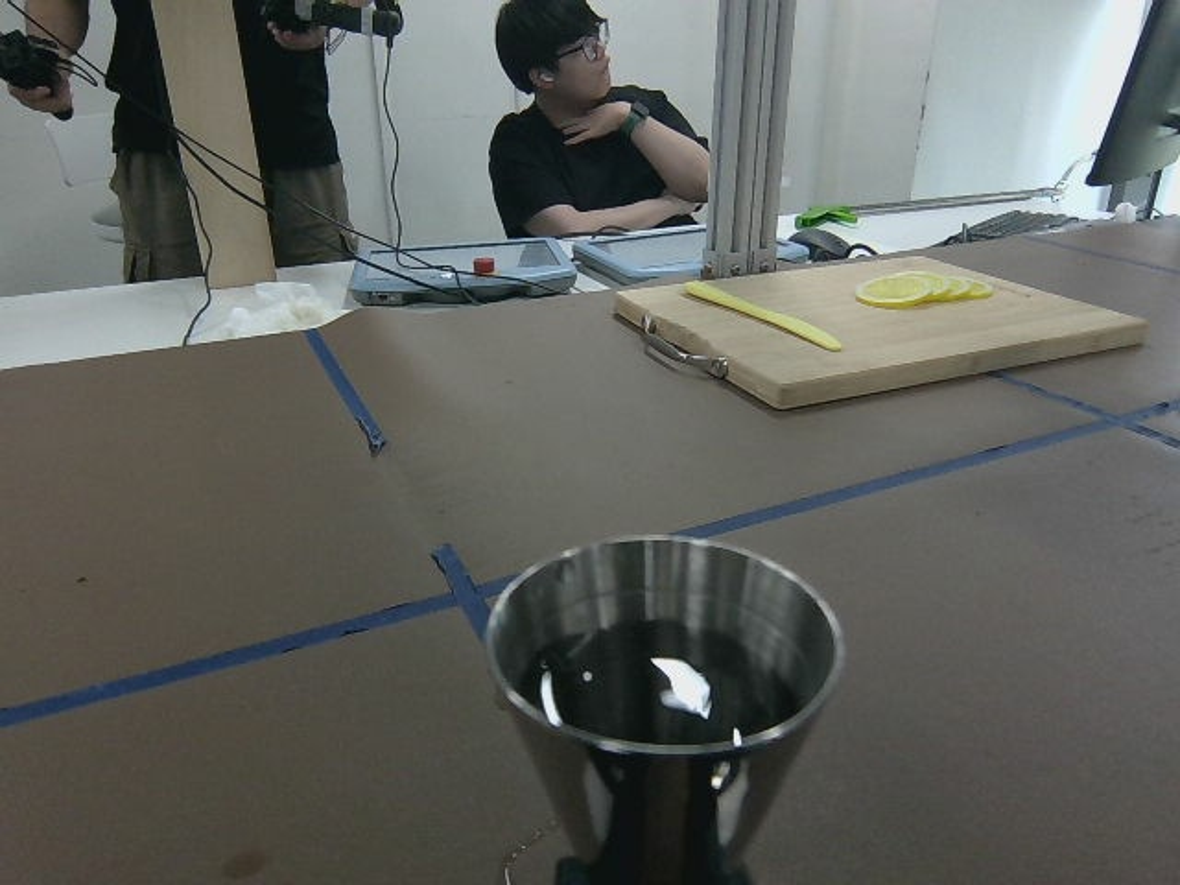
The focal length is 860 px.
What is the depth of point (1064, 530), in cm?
39.6
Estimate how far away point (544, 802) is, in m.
0.26
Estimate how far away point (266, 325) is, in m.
0.96
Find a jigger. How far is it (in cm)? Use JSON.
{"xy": [666, 668], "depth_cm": 21.5}
